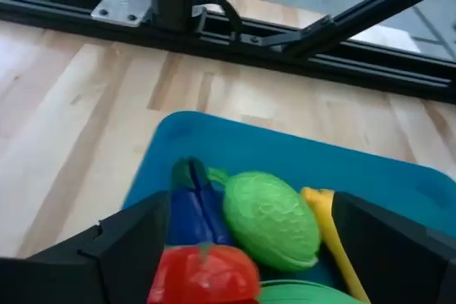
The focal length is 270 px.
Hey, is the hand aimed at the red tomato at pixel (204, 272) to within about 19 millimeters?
nope
